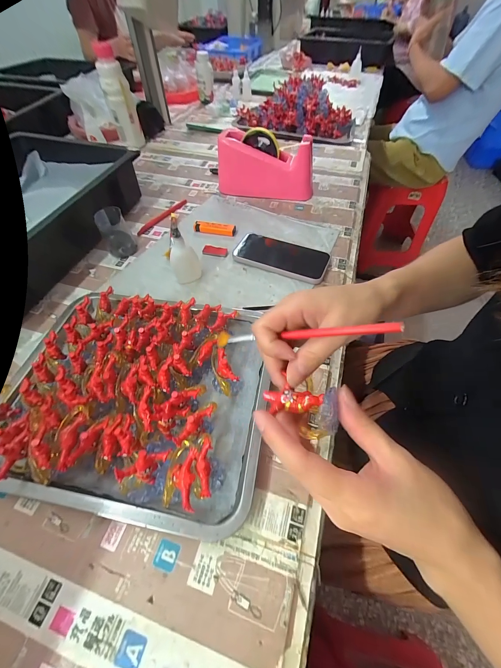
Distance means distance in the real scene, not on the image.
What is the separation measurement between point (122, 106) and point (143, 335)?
0.726m

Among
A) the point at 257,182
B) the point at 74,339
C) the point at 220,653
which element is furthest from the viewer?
the point at 257,182

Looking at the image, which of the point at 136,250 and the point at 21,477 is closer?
the point at 21,477

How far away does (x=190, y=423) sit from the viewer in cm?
26.1

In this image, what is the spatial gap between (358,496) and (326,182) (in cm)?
66.7

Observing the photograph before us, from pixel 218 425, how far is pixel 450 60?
125.9cm

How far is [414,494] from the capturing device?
5.81 inches

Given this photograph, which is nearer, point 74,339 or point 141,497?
point 141,497

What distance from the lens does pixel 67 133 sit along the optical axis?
0.843 metres

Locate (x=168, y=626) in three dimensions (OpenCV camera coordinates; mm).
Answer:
(-67, 237, 214)

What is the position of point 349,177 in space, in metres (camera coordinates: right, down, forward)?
(0.236, -0.375, 0.634)

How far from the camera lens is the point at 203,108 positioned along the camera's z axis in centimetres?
98.8

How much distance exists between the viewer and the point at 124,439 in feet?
0.846

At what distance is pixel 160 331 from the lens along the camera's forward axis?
331 mm

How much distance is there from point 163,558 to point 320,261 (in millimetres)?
439

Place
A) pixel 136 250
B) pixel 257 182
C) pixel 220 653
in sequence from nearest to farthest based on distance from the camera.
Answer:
pixel 220 653, pixel 136 250, pixel 257 182

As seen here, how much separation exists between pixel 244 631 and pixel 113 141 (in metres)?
1.050

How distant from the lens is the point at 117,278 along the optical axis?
1.535 ft

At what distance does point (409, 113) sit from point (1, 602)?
1615mm

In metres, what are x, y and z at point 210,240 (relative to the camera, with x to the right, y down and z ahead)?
(-0.078, -0.183, 0.516)

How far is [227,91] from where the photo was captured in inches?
46.64

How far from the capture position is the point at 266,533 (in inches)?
9.74

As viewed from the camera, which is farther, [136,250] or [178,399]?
[136,250]
